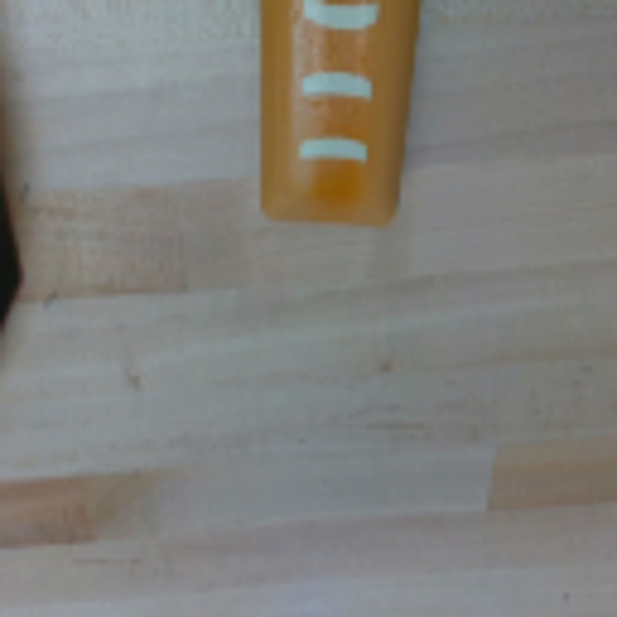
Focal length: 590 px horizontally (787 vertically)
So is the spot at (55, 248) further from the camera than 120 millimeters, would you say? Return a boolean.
true
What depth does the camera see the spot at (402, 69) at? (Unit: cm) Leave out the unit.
18.2
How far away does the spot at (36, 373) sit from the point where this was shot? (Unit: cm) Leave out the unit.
25.4
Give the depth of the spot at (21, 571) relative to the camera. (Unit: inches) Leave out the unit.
12.2
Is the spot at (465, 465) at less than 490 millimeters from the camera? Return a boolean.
true
